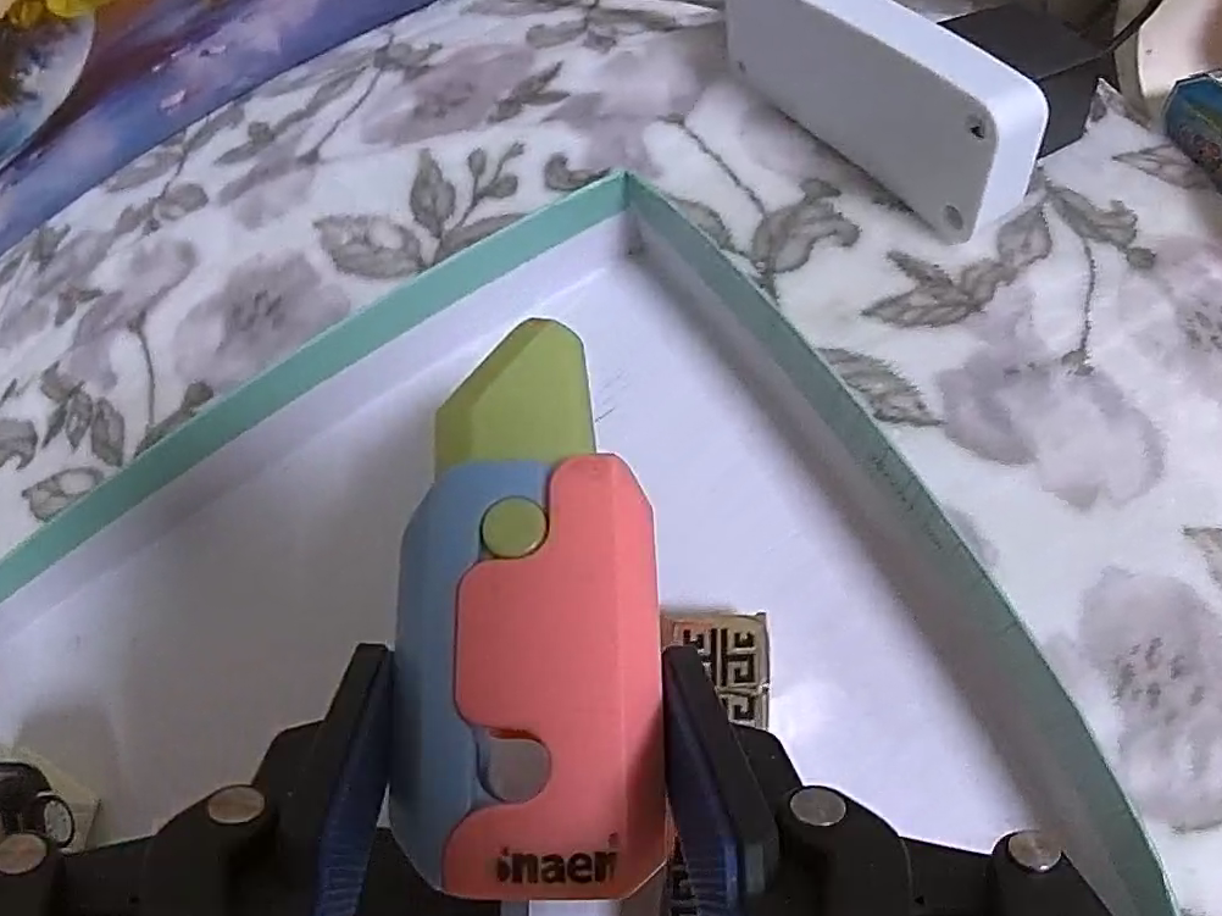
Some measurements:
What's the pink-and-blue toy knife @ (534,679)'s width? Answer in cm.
roughly 4.0 centimeters
